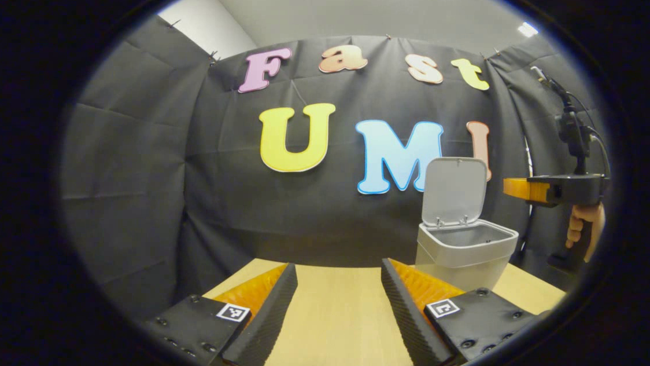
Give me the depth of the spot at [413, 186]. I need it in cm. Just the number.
71.5
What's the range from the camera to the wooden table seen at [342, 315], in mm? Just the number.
417
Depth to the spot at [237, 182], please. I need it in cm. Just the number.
84.1
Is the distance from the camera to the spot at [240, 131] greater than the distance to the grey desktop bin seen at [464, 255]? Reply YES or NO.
YES
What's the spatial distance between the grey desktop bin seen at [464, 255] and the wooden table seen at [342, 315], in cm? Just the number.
40.0
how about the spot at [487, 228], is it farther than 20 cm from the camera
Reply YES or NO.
YES
